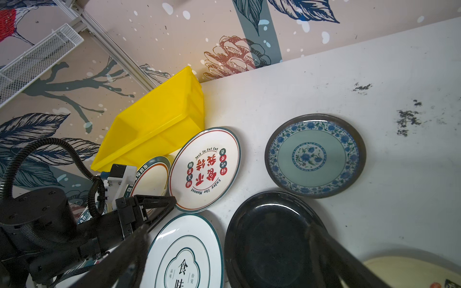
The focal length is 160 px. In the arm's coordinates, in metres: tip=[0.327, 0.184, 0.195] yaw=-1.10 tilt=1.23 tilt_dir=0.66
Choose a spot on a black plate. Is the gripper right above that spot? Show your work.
Black plate: pixel (269, 239)
Going straight down, the gripper lands at: (293, 267)
Offset right in the picture ≈ -0.027 m
Offset up in the picture ≈ 0.033 m
Picture right, in the arm's axes = (cos(yaw), sin(yaw)) = (cos(-1.10), sin(-1.10)) = (0.454, -0.891)
Picture up, in the arm's axes = (-sin(yaw), cos(yaw)) = (0.891, 0.454)
Move = offset right · picture right + offset up · picture up = -0.027 · (0.454, -0.891) + 0.033 · (0.891, 0.454) = (0.017, 0.039) m
Target = tip + move = (0.327, 0.184) + (0.017, 0.039) = (0.344, 0.223) m
Distance to move = √(0.017² + 0.039²) = 0.043 m
Lined up (within 0.02 m)? 0.043 ≥ 0.02, so no
